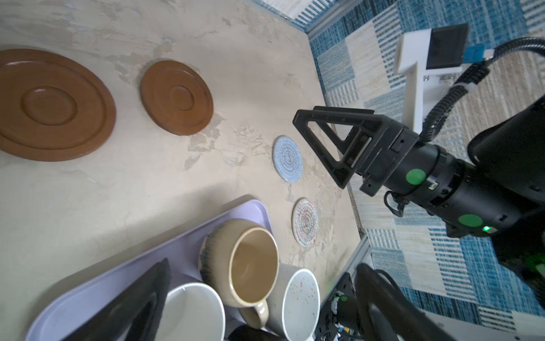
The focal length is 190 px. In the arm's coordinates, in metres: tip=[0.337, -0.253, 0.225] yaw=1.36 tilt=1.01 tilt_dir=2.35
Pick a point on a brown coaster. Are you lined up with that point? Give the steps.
Brown coaster: at (57, 116)
Spot straight below the gripper: (152, 250)
Error right in the image ≈ -0.113 m
Error up in the image ≈ 0.129 m
Image right, in the arm's axes = (cos(yaw), sin(yaw)) = (cos(1.36), sin(1.36)) = (0.209, 0.978)
Image up, in the arm's axes = (-sin(yaw), cos(yaw)) = (-0.978, 0.209)
Move = error right · image right + error up · image up = -0.113 · (0.209, 0.978) + 0.129 · (-0.978, 0.209) = (-0.150, -0.084) m
New position = tip + move = (0.337, -0.253) + (-0.150, -0.084) = (0.187, -0.337) m
Distance to move = √((-0.150)² + (-0.084)²) = 0.172 m
Lined up (within 0.02 m)? 0.172 ≥ 0.02, so no
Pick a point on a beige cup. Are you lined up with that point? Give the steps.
Beige cup: at (241, 265)
Spot straight below the gripper: (152, 250)
Error right in the image ≈ 0.123 m
Error up in the image ≈ -0.027 m
Image right, in the arm's axes = (cos(yaw), sin(yaw)) = (cos(1.36), sin(1.36)) = (0.209, 0.978)
Image up, in the arm's axes = (-sin(yaw), cos(yaw)) = (-0.978, 0.209)
Move = error right · image right + error up · image up = 0.123 · (0.209, 0.978) + (-0.027) · (-0.978, 0.209) = (0.052, 0.115) m
New position = tip + move = (0.337, -0.253) + (0.052, 0.115) = (0.389, -0.138) m
Distance to move = √(0.052² + 0.115²) = 0.126 m
Lined up (within 0.02 m)? 0.126 ≥ 0.02, so no
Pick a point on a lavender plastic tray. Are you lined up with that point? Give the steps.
Lavender plastic tray: at (74, 307)
Spot straight below the gripper: (152, 250)
Error right in the image ≈ -0.060 m
Error up in the image ≈ -0.046 m
Image right, in the arm's axes = (cos(yaw), sin(yaw)) = (cos(1.36), sin(1.36)) = (0.209, 0.978)
Image up, in the arm's axes = (-sin(yaw), cos(yaw)) = (-0.978, 0.209)
Move = error right · image right + error up · image up = -0.060 · (0.209, 0.978) + (-0.046) · (-0.978, 0.209) = (0.032, -0.068) m
New position = tip + move = (0.337, -0.253) + (0.032, -0.068) = (0.369, -0.321) m
Distance to move = √(0.032² + (-0.068)²) = 0.075 m
Lined up (within 0.02 m)? 0.075 ≥ 0.02, so no
